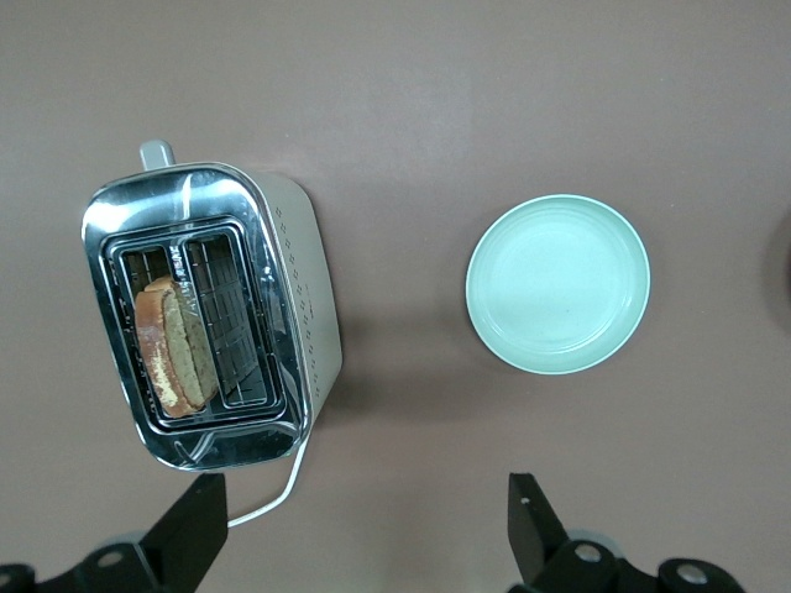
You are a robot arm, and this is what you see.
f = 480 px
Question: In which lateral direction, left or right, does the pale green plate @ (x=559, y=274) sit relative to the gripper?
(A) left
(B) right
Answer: B

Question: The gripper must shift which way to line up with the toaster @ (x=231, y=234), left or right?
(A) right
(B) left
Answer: B

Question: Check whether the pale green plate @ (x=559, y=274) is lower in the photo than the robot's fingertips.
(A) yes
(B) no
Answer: B

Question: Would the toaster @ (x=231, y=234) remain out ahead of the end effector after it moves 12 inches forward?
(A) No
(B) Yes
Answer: A

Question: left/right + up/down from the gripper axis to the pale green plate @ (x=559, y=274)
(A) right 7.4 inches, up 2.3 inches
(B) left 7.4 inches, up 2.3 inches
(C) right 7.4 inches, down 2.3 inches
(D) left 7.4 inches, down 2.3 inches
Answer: A

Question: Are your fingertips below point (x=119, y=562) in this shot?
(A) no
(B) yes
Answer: A

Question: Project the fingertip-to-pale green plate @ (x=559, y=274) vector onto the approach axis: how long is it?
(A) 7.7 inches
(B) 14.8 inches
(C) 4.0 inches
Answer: B

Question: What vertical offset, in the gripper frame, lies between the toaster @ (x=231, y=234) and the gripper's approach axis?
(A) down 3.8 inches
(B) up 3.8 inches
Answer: B

